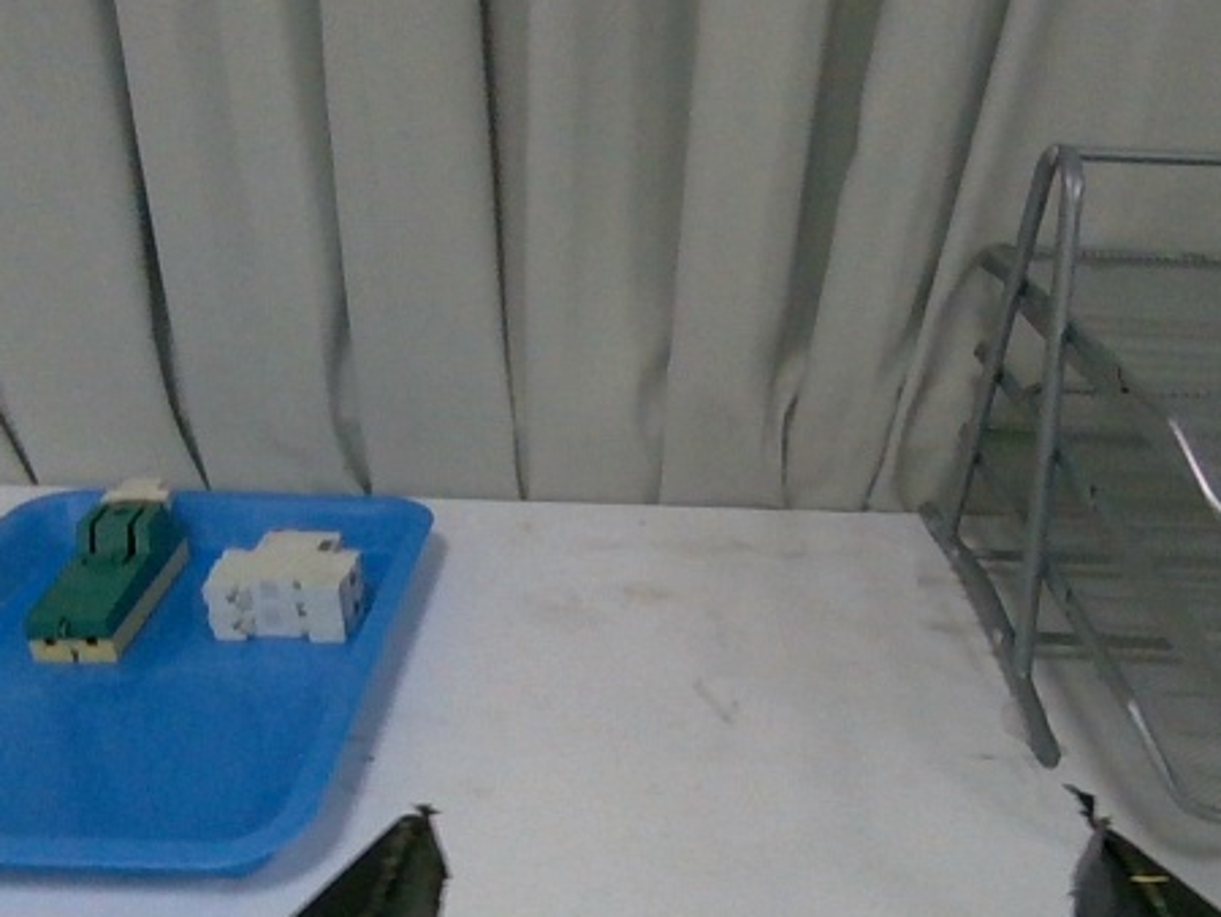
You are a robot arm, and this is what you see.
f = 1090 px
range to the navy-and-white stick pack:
navy-and-white stick pack not visible
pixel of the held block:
no held block in this image
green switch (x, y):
107,576
